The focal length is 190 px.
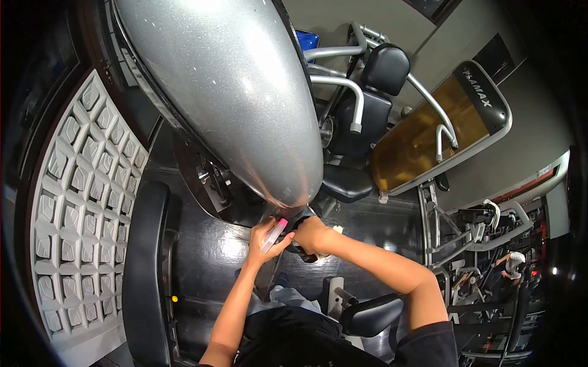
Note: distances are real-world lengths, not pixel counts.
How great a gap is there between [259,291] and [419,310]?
4.062 ft

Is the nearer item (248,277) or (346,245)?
(346,245)

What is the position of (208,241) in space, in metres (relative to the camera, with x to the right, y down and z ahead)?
(-0.621, 0.391, 1.233)

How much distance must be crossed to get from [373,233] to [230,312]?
1.588 meters

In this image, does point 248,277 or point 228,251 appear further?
point 228,251

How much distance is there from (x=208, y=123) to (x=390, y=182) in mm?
1853

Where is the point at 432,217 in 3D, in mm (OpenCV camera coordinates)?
(1537, 322, 1651)

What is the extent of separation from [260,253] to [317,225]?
14.3cm

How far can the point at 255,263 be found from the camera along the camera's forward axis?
40.3 cm

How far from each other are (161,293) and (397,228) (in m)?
2.073

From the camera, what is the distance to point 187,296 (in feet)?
3.427

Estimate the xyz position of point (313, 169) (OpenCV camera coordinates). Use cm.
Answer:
(2.1, -2.0, 20.5)

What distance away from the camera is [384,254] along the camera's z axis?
0.304 m

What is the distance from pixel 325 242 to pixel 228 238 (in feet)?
3.709

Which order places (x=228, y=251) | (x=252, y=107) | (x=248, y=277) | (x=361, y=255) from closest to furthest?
(x=252, y=107) → (x=361, y=255) → (x=248, y=277) → (x=228, y=251)

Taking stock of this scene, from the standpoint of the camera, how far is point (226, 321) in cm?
31.5

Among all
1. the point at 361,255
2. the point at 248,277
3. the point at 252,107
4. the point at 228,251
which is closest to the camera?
the point at 252,107

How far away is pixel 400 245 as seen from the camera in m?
1.699

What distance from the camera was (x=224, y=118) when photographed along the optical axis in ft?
0.412

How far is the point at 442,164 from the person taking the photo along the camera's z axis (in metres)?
1.021

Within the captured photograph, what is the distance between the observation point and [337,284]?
50.36 inches

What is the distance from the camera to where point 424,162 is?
1443mm
